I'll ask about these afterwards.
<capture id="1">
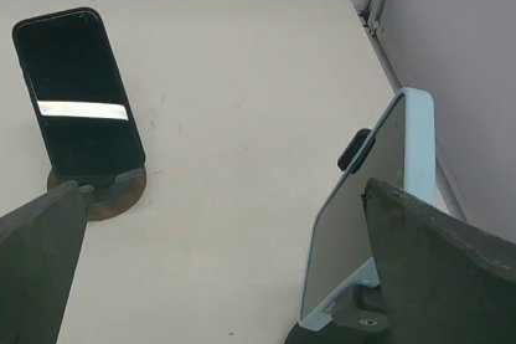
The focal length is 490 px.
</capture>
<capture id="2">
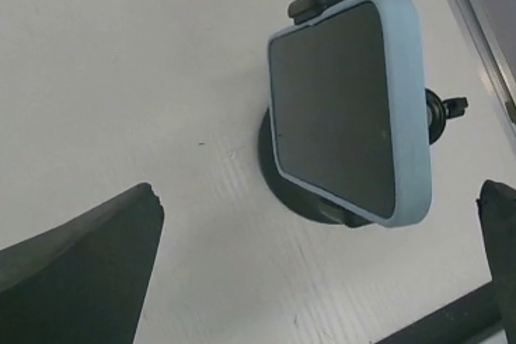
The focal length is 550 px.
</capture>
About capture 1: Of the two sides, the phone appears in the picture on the left.
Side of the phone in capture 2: right.
